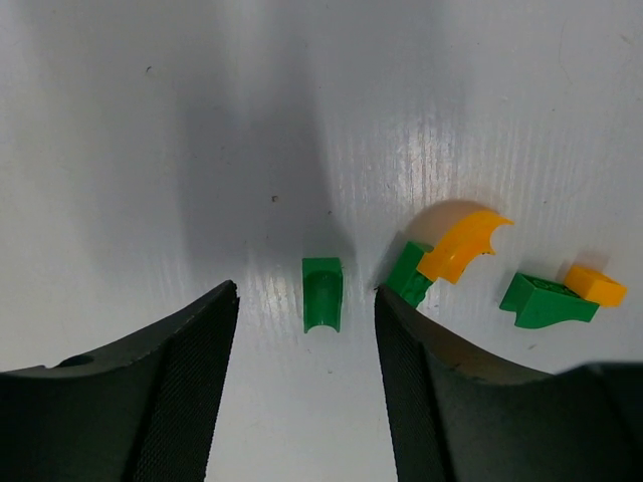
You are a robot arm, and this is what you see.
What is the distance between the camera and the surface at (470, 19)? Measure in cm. Roughly 13.7 cm.
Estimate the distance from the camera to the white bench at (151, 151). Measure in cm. Roughly 14.8 cm.
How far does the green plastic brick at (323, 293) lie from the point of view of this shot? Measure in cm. Roughly 16.1 cm.
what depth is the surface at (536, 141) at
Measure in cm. Roughly 15.4 cm.
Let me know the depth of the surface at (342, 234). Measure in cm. Roughly 16.4 cm.
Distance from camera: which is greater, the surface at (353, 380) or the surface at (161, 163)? The surface at (353, 380).
